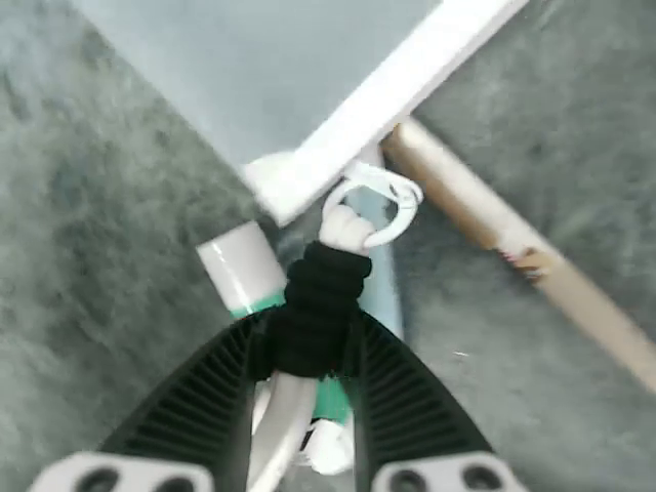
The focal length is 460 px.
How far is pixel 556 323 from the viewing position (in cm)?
14.9

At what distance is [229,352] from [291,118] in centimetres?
7.4

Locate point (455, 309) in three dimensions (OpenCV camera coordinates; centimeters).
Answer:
(3.8, 2.0, 15.0)

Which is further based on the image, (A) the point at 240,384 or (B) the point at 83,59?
(B) the point at 83,59

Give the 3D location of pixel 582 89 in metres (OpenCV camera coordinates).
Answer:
(0.070, -0.045, 0.132)

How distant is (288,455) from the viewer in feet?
0.379

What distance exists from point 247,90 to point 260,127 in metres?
0.012

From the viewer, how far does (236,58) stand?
142mm

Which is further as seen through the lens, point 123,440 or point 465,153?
point 465,153

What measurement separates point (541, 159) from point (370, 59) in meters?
0.058

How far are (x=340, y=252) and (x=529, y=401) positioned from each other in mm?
88

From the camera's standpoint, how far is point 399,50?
0.421 ft

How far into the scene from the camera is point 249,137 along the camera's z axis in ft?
0.478

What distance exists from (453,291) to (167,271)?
0.097 m

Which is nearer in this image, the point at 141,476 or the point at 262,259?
the point at 141,476

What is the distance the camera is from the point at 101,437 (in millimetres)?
173

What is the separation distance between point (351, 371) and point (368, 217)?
0.049m

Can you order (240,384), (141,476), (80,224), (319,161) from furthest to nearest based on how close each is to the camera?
1. (80,224)
2. (319,161)
3. (240,384)
4. (141,476)

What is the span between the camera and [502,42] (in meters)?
0.131

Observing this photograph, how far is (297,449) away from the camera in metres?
0.118

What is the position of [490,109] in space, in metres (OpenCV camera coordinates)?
(0.044, -0.040, 0.135)

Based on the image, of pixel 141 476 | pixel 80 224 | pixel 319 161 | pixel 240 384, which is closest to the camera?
pixel 141 476

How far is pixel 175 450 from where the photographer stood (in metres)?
0.080
